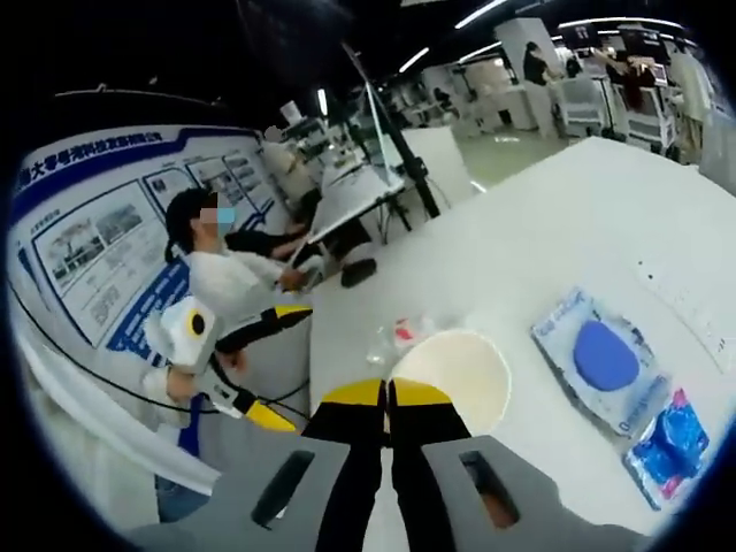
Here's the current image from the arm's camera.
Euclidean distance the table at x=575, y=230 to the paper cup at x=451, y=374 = 0.44 m
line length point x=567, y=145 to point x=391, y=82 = 3.88 m
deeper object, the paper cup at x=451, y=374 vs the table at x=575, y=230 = The table
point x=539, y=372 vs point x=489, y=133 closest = Point x=539, y=372
